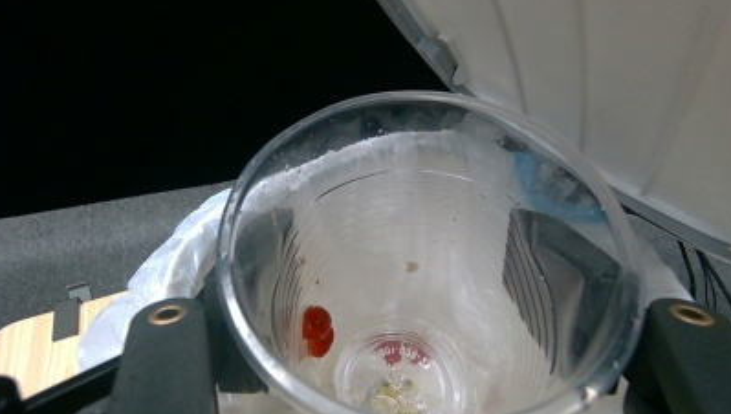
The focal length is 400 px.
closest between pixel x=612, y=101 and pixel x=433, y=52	Pixel x=612, y=101.
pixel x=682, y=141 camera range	13.0cm.
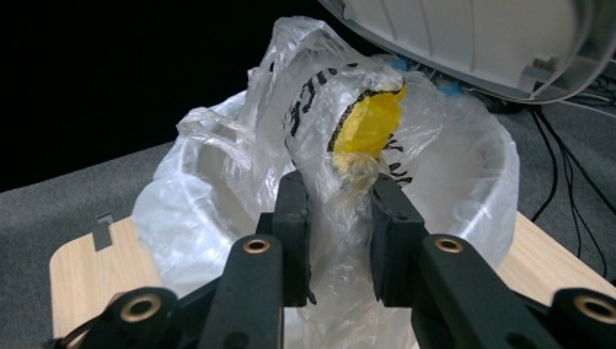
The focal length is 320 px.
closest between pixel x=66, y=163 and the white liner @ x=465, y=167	The white liner @ x=465, y=167.
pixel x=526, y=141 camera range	147.3cm.
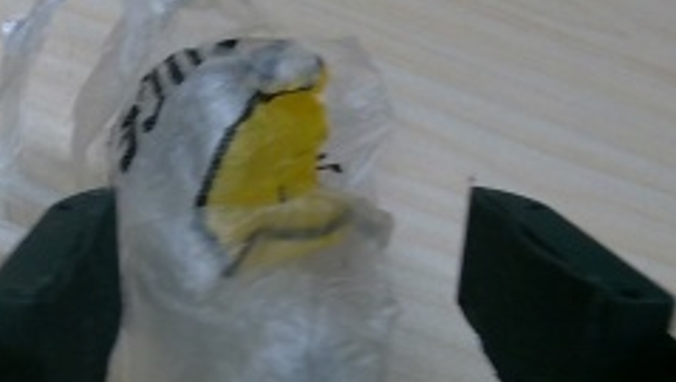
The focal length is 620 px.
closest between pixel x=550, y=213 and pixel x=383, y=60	Pixel x=550, y=213.
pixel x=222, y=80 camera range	10.9cm.
